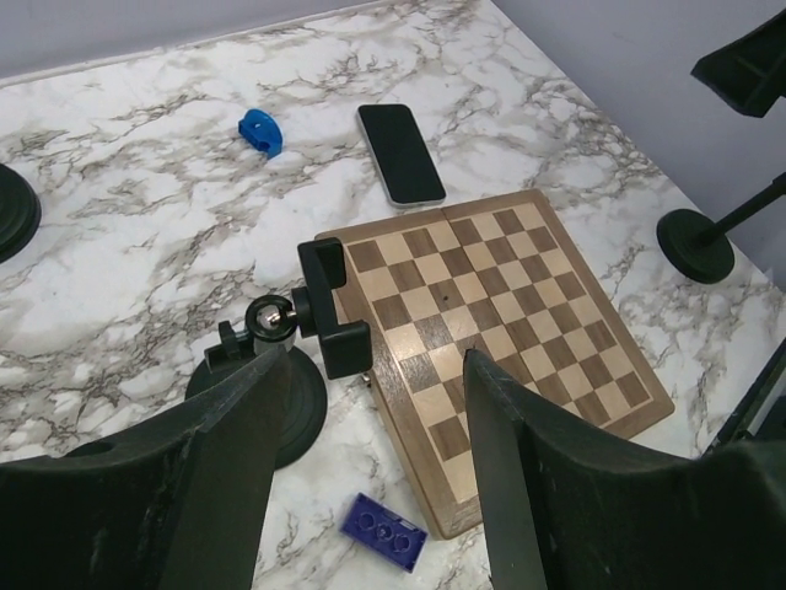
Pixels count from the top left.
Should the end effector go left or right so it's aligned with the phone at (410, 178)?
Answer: The answer is right.
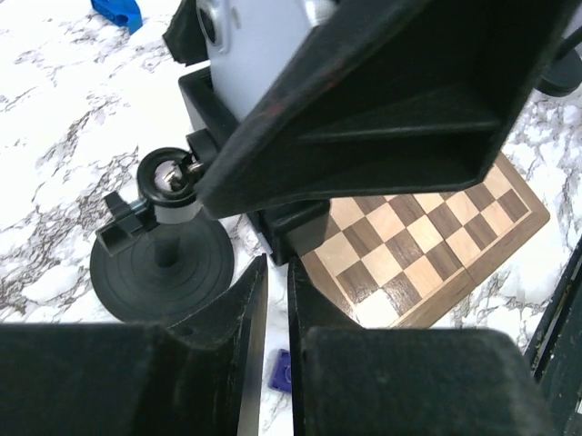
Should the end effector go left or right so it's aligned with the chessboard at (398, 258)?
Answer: The answer is right.
